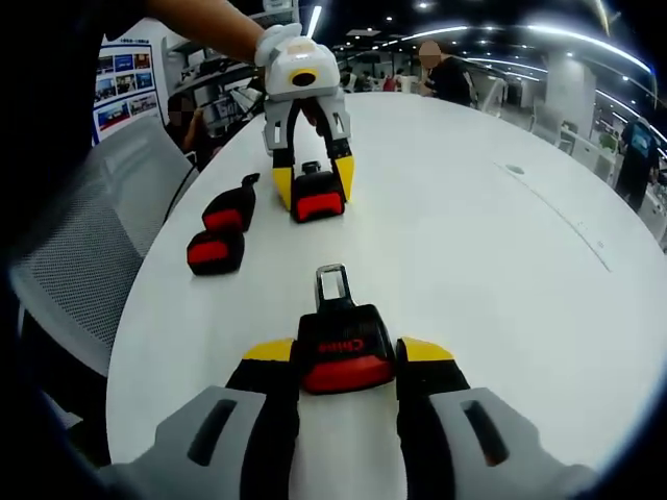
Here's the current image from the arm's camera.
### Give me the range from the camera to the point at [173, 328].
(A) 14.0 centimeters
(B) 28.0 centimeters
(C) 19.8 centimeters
(A) 14.0 centimeters

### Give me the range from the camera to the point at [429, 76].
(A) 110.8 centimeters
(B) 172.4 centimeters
(A) 110.8 centimeters

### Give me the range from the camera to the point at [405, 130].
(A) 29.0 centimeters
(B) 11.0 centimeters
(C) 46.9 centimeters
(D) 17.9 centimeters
(C) 46.9 centimeters

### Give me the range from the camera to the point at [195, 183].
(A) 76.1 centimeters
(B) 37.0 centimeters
(B) 37.0 centimeters

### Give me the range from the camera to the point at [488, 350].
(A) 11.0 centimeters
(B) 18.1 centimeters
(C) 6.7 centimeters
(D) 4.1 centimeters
(A) 11.0 centimeters

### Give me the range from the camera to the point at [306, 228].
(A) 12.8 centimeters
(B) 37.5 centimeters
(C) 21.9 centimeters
(C) 21.9 centimeters

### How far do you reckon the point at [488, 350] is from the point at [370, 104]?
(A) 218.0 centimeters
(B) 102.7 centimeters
(B) 102.7 centimeters

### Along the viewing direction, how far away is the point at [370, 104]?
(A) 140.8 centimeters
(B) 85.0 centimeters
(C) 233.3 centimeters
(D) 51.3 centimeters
(B) 85.0 centimeters

